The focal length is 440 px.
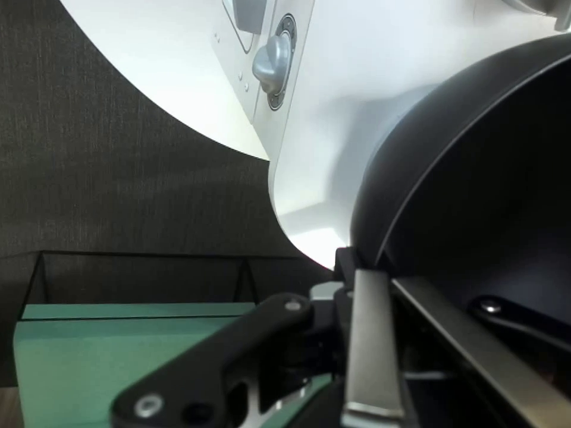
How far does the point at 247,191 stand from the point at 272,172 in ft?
4.489

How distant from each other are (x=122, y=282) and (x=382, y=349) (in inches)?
69.37

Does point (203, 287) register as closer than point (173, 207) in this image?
No

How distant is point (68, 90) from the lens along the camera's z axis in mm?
1302

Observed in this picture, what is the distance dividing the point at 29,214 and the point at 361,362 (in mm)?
1645

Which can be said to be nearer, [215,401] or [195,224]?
[215,401]

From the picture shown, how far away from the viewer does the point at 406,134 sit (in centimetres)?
15.5

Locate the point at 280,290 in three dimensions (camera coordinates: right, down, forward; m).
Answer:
(-0.022, 0.332, 1.892)

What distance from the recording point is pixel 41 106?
51.46 inches

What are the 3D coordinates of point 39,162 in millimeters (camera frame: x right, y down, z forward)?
(-788, -165, 1395)

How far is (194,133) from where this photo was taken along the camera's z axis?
146.1 centimetres

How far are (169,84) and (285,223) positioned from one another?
457 millimetres

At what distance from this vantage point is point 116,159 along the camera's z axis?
1.450 meters

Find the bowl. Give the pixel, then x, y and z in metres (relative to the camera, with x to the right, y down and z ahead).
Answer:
(542, 178), at (0.122, -0.017, 0.209)

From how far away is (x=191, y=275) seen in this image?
1.777 m

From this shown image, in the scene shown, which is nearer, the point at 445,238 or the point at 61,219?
the point at 445,238

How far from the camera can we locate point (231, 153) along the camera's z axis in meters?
1.529

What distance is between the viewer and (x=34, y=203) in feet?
4.792
